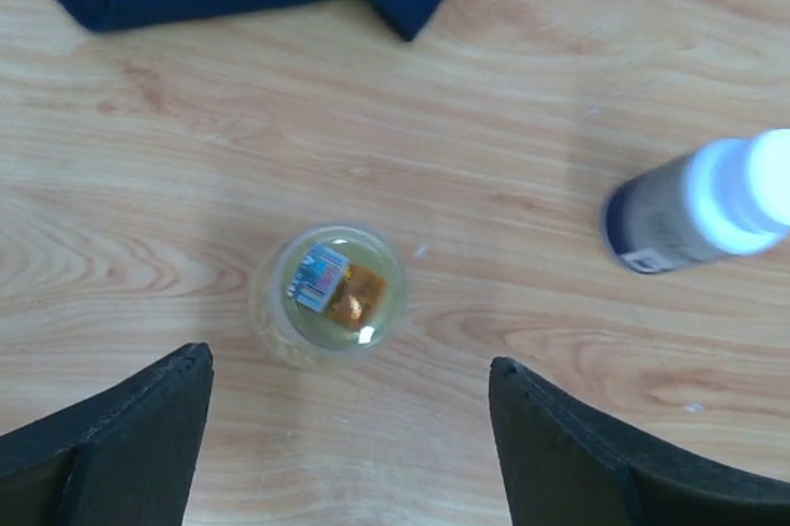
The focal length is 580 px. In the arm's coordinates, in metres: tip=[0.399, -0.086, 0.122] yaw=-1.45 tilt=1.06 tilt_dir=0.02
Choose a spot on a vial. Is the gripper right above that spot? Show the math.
Vial: at (731, 197)
Going straight down, the gripper lands at: (303, 379)
Error right in the image ≈ 0.156 m
Error up in the image ≈ 0.072 m
Image right, in the arm's axes = (cos(yaw), sin(yaw)) = (cos(-1.45), sin(-1.45)) = (0.121, -0.993)
Image up, in the arm's axes = (-sin(yaw), cos(yaw)) = (0.993, 0.121)
Move = error right · image right + error up · image up = 0.156 · (0.121, -0.993) + 0.072 · (0.993, 0.121) = (0.090, -0.146) m
Target = tip + move = (0.399, -0.086) + (0.090, -0.146) = (0.489, -0.232) m
Length of the move = √(0.090² + (-0.146)²) = 0.172 m
Lined up (within 0.02 m)? 0.172 ≥ 0.02, so no
